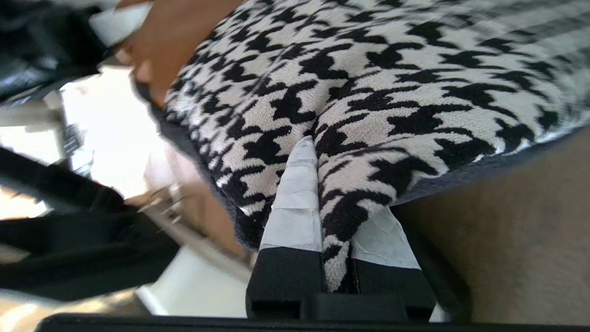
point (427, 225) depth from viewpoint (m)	0.66
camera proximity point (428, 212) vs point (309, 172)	point (309, 172)
